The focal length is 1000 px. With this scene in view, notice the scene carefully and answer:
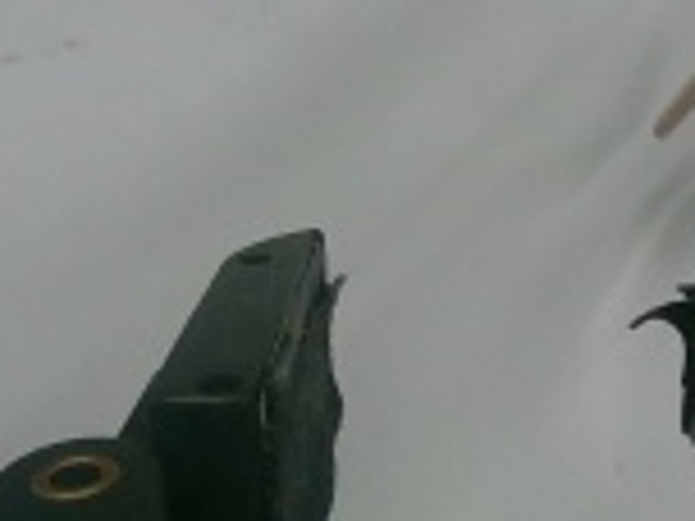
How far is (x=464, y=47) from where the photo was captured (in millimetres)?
248

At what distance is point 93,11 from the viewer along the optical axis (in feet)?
0.796

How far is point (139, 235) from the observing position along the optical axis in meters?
0.218

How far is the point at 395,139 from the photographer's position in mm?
235

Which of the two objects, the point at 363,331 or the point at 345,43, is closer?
the point at 363,331

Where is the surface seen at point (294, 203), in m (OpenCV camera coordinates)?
(-0.011, -0.012, 0.225)

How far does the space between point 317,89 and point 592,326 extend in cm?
8.5

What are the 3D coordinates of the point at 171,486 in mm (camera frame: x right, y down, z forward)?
(-14, 18, 80)

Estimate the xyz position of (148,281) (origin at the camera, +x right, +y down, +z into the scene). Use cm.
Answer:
(-4.1, 0.5, 21.4)

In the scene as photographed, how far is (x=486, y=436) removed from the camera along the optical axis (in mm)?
205

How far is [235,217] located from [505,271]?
0.200ft

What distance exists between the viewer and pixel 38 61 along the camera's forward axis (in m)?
0.235

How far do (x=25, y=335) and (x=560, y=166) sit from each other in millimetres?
125

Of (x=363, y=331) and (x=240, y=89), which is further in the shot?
(x=240, y=89)

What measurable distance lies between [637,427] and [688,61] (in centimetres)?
10.2

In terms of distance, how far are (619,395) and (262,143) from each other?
0.321 ft

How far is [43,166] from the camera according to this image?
22.3 cm

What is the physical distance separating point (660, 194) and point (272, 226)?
93 millimetres

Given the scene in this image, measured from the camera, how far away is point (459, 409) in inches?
8.16

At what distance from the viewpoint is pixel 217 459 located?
3.12 inches
